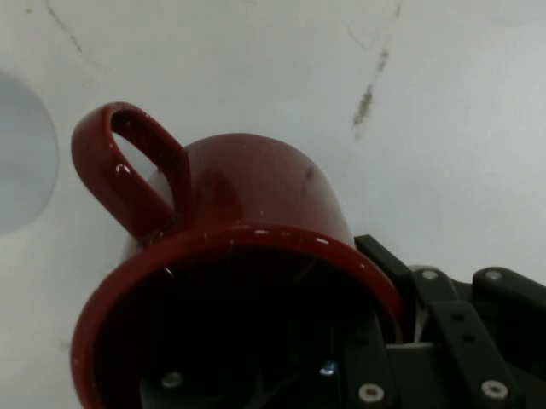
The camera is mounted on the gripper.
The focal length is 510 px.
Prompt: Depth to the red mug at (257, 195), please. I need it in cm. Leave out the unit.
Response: 13.9

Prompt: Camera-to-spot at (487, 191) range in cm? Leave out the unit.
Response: 26.5

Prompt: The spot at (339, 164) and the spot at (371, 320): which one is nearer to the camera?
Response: spot at (371, 320)

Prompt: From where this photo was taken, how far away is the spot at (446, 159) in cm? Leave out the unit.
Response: 26.6

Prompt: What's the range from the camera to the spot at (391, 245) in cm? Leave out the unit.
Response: 27.4

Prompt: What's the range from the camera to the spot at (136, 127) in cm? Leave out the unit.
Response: 16.9

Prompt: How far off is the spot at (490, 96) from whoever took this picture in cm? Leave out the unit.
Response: 26.0

